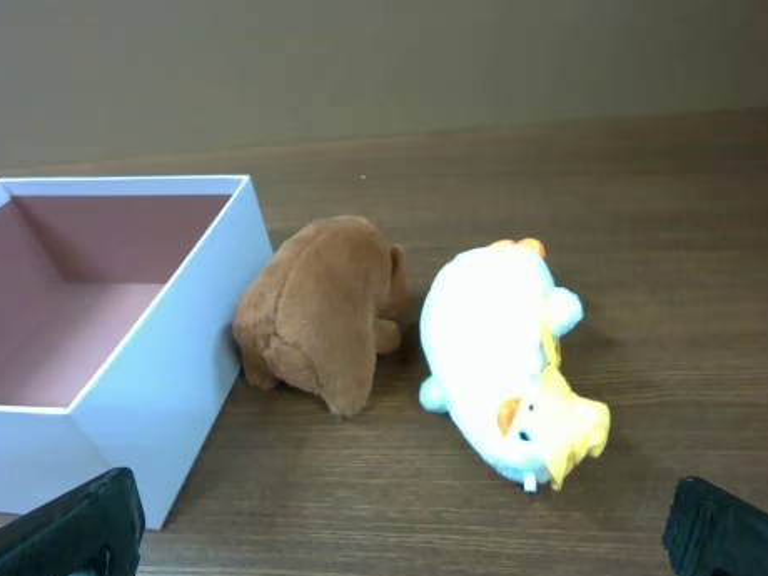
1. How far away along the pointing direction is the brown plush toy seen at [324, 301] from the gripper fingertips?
About 176 mm.
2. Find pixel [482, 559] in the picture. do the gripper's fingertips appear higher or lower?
The gripper's fingertips are higher in the picture.
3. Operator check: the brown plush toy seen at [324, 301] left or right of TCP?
Looks like left.
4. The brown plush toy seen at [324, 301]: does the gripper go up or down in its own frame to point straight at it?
The gripper should go down.
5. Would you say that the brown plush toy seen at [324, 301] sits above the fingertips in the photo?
Yes.
